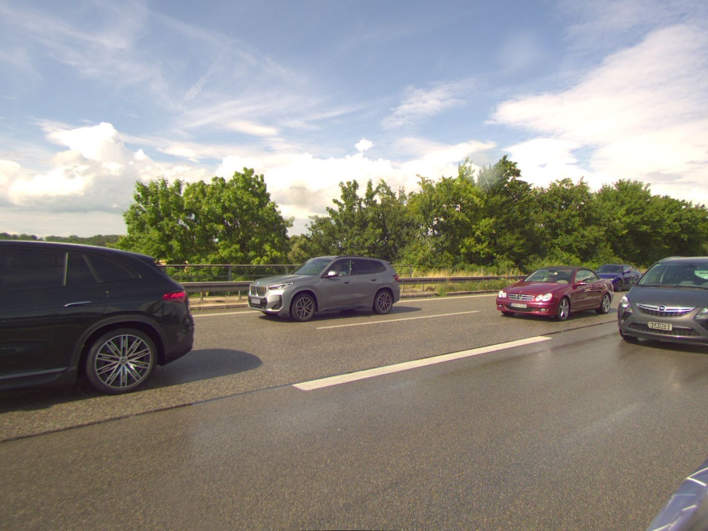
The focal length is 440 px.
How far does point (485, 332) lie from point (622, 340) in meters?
2.47

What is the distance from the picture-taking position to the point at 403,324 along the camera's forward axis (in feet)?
33.2

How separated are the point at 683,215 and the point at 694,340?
5637 centimetres

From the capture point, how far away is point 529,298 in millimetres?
11506

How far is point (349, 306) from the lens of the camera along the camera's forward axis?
1188 centimetres

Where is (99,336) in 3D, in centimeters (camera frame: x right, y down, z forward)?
(-277, 74, 475)

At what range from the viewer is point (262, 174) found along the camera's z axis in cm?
2355

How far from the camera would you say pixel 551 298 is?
11537 mm

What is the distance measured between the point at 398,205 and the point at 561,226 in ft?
66.8

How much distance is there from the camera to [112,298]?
4.89m

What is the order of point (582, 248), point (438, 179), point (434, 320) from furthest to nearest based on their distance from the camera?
point (582, 248), point (438, 179), point (434, 320)

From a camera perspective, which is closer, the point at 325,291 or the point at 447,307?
the point at 325,291

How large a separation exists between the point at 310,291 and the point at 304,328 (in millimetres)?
1456

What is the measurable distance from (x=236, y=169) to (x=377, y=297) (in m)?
15.3

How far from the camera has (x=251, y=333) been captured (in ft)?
28.7

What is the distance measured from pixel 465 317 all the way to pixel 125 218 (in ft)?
57.8

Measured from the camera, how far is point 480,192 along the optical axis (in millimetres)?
30266

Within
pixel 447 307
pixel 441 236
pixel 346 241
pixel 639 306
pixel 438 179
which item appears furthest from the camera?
pixel 438 179

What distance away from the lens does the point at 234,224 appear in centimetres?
2655

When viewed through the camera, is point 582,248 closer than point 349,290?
No

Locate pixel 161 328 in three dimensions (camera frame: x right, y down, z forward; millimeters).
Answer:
(-2337, 745, 5318)

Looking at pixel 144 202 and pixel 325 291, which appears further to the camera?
pixel 144 202

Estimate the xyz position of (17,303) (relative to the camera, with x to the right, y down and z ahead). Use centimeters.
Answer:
(-333, 36, 430)
